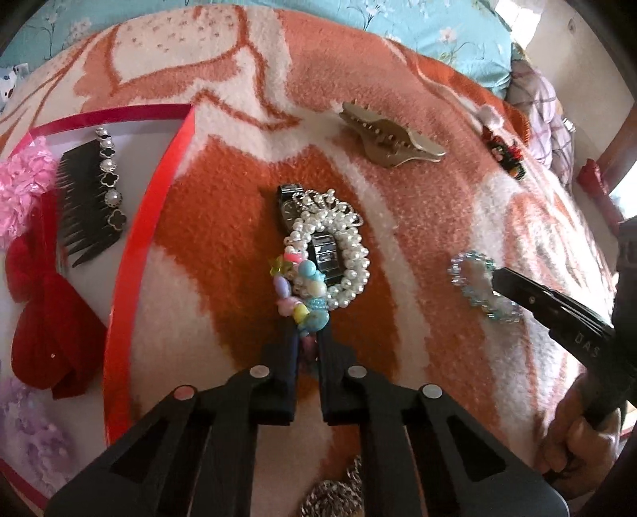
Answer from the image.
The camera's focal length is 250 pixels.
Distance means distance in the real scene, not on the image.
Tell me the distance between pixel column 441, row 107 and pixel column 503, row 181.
141 mm
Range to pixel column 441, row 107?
268 mm
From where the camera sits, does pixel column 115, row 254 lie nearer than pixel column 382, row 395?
no
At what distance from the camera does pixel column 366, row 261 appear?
150 mm
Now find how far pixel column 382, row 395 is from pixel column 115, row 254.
145 mm
